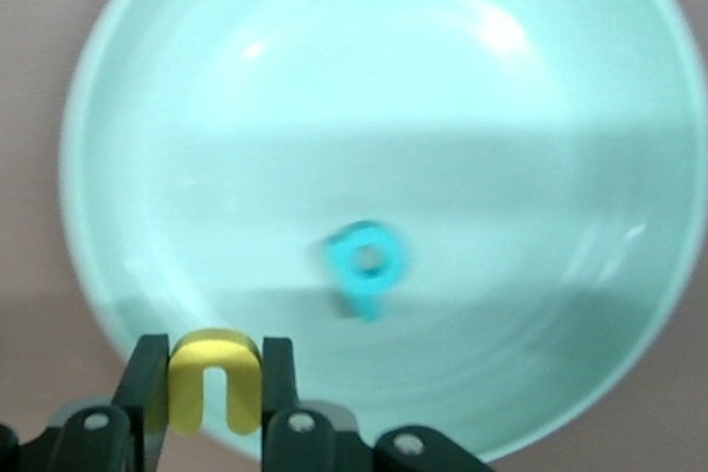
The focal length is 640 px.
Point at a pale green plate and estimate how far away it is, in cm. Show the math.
Location: (407, 36)
Endpoints: (96, 33), (700, 241)
Size in the image = √((700 - 96)² + (241 - 33)²) = 639 px
Actual size ≈ 19.8 cm
Distance = focal length · actual size / size in the image = 640 · 19.8 / 639 = 19.8 cm
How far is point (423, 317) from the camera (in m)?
0.224
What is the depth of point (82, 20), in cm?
21.6
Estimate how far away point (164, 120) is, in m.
0.210
